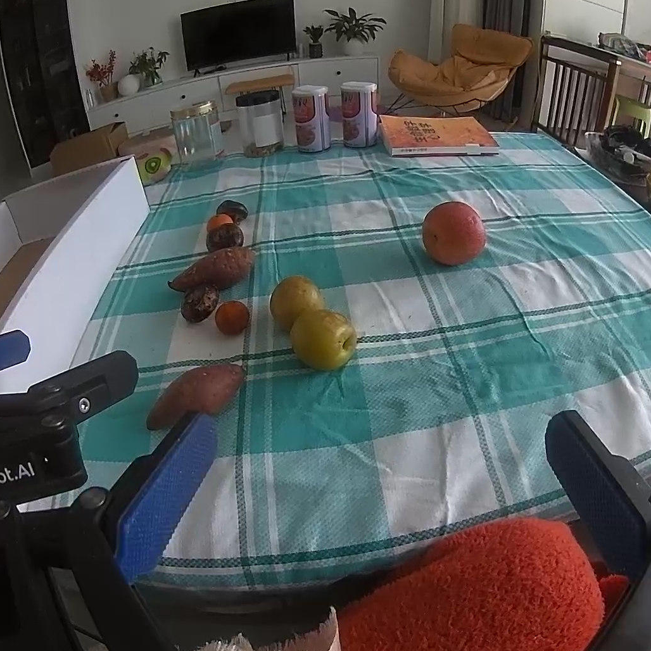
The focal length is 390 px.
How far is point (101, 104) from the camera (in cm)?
221.7
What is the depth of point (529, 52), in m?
1.867
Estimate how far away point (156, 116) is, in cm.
239.7
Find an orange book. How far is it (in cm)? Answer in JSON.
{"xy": [406, 135], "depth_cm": 67.5}
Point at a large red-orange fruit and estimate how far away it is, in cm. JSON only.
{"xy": [452, 229], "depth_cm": 39.0}
